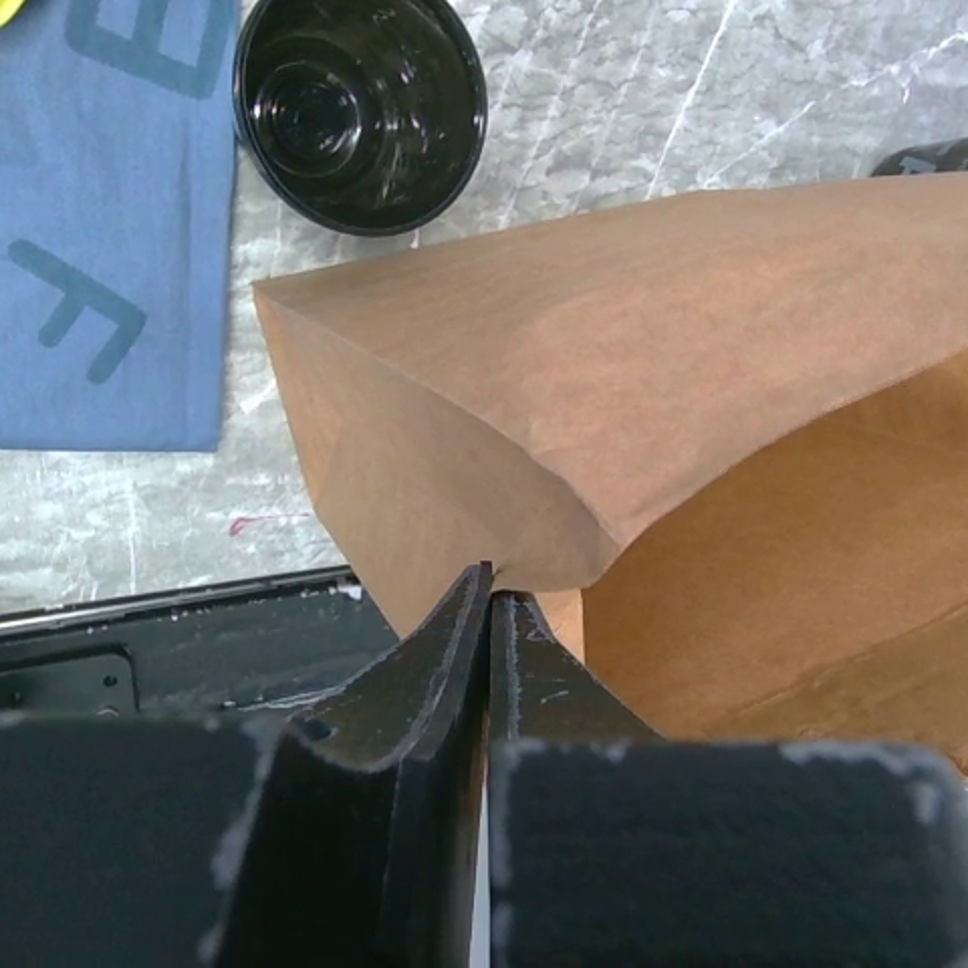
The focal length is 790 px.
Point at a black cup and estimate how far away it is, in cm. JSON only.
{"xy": [359, 95], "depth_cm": 35.0}
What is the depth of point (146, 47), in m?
0.314
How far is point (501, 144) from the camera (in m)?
0.399
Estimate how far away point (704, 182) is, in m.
0.463
